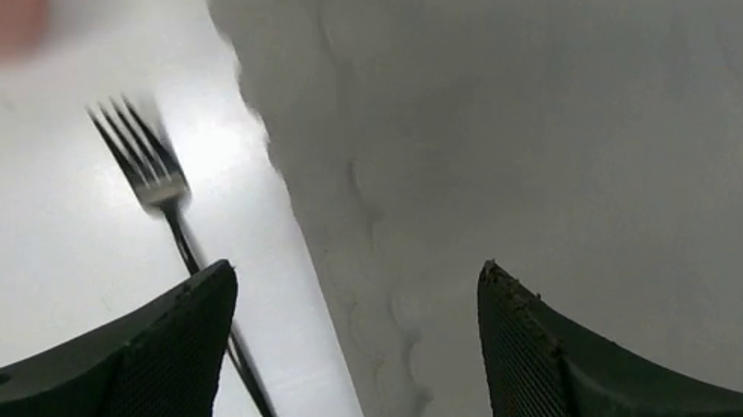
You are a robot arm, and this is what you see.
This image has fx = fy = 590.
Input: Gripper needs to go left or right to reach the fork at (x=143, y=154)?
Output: left
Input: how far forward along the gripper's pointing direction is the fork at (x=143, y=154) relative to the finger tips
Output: approximately 5.0 inches
